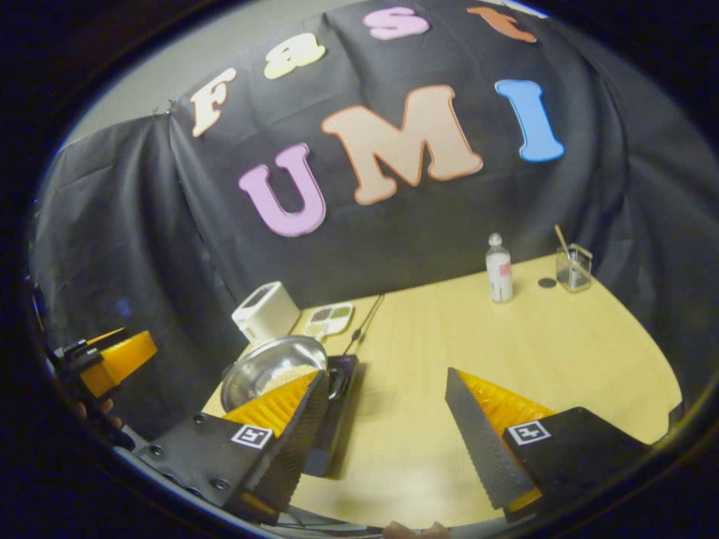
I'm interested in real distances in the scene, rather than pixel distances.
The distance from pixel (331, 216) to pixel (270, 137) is 0.378 m.
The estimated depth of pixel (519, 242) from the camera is 0.616 m.
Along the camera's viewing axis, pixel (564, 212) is 0.521 m out.
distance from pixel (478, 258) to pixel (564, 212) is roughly 0.342 m
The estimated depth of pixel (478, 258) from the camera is 0.675 m.
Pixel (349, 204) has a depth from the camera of 0.694 m.
